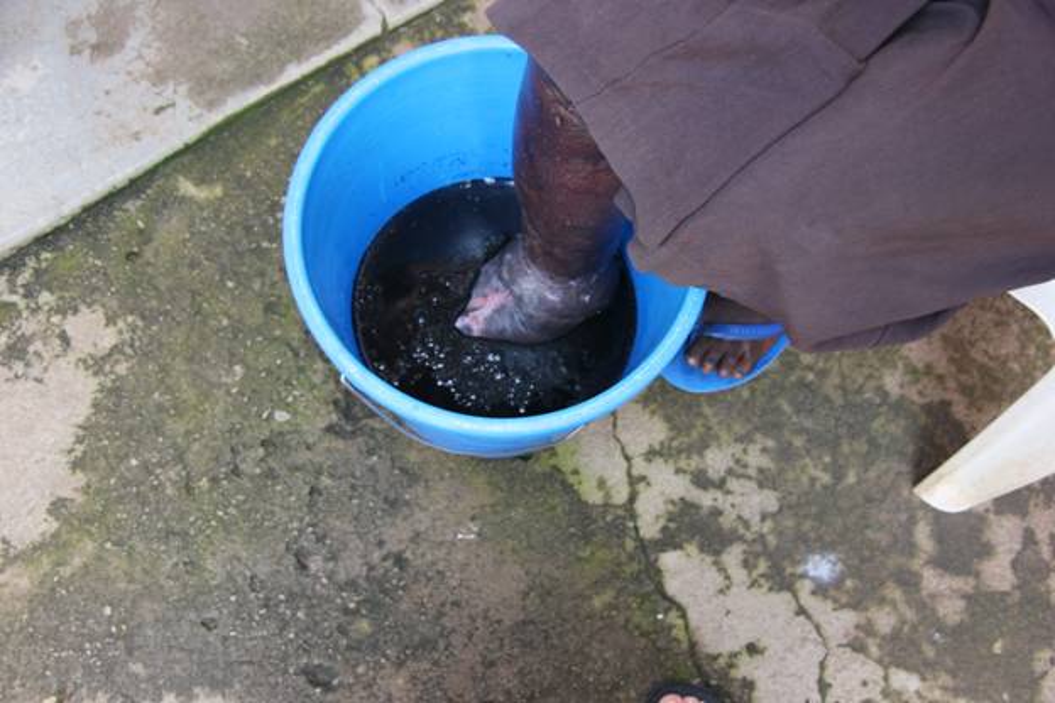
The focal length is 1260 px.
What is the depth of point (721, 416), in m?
1.193
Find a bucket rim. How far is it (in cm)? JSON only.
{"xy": [357, 365], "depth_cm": 88.0}
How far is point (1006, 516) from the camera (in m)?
1.193
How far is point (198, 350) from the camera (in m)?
1.172
